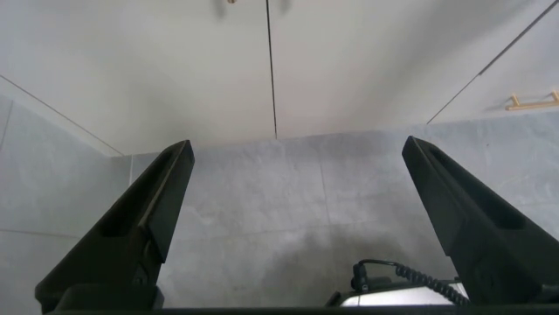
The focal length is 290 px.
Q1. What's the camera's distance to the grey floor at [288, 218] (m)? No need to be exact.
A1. Approximately 0.77 metres.

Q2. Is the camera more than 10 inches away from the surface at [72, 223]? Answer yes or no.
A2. Yes.

